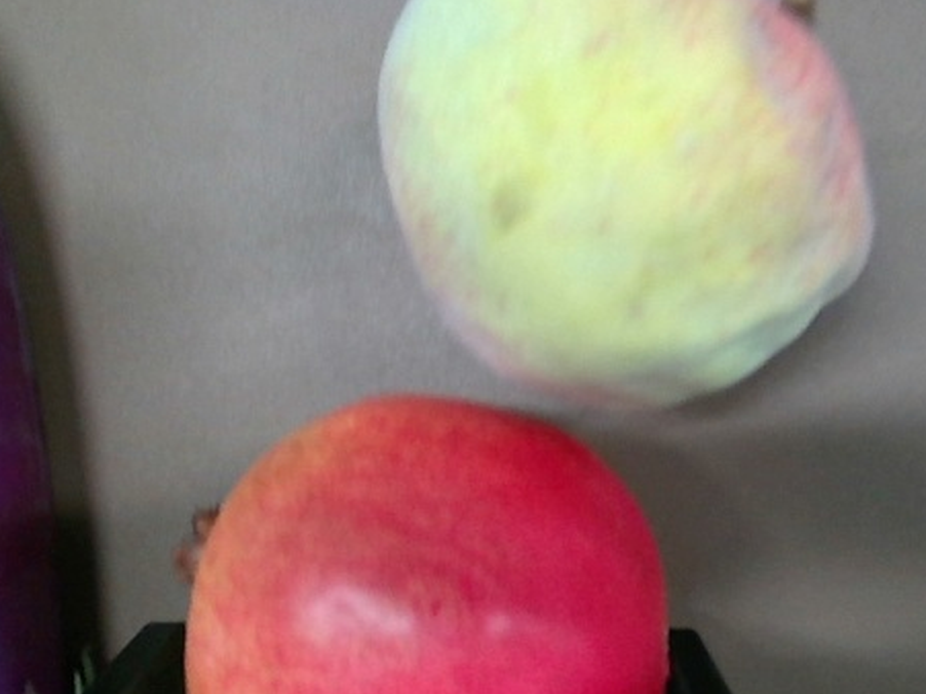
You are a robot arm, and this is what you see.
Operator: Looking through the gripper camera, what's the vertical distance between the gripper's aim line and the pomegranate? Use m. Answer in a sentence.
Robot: Relative to where the jaws point in the wrist view, the pomegranate is 0.031 m up.
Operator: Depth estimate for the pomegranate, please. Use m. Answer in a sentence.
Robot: From the look of it, the pomegranate is 0.106 m from the camera.
